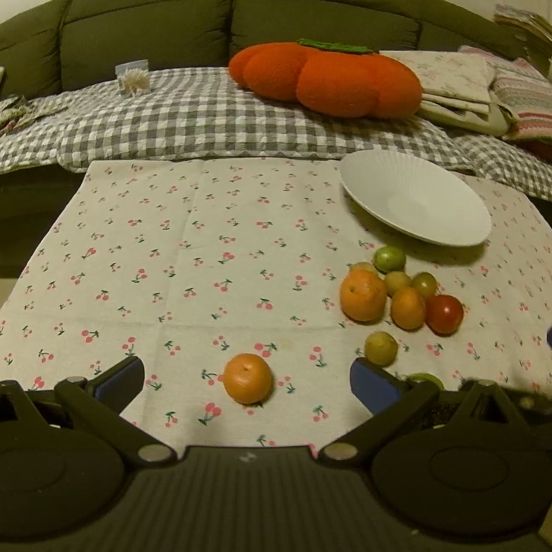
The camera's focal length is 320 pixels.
Operator: Is the width of the lone orange at column 247, row 378 above 4 in? (yes/no)
Robot: no
